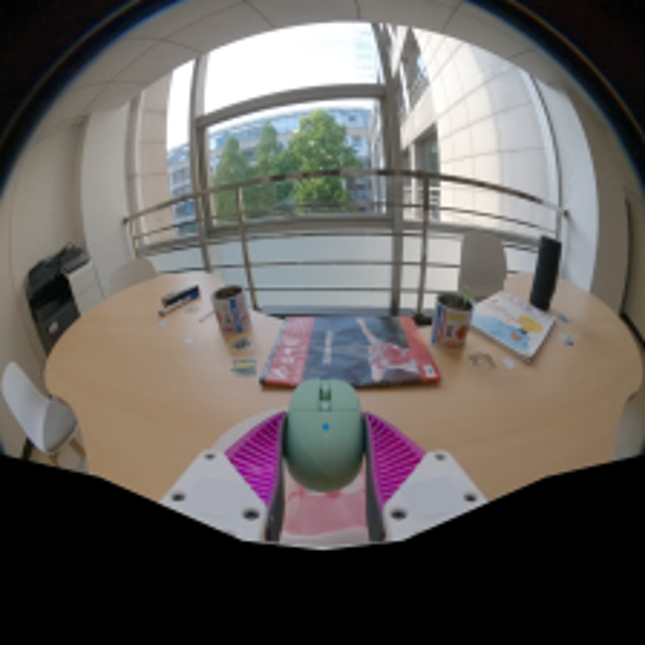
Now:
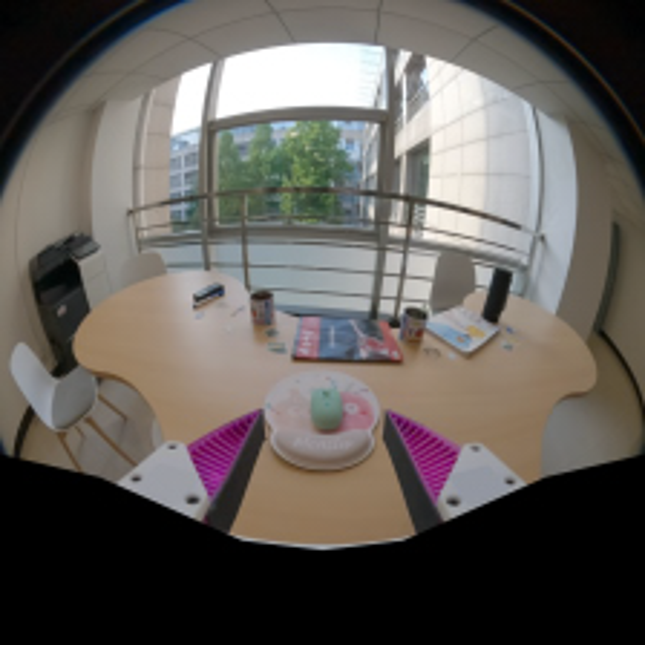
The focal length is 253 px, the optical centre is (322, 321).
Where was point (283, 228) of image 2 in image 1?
[285, 222]
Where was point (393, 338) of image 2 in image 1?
[422, 343]
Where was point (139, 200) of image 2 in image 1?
[137, 207]
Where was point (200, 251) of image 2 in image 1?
[199, 254]
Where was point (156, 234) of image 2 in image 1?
[153, 241]
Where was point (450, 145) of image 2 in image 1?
[457, 127]
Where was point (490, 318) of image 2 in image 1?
[540, 304]
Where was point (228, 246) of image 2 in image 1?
[228, 245]
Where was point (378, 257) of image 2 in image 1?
[395, 245]
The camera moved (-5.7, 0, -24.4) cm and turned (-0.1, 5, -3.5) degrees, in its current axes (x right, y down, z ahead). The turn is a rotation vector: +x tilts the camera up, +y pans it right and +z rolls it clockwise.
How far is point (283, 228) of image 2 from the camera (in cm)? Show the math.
In image 1: (285, 222)
Lens distortion: too large to triangulate
Depth ≈ 196.4 cm
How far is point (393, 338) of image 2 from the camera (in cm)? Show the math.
In image 1: (422, 343)
Lens distortion: small
With the camera's turn undone = (422, 343) rotated by (0.1, -5, 3.5) degrees = (396, 347)
Parallax in y = 347 - 338 = 9 px, too small to triangulate
Depth ≈ 69.5 cm
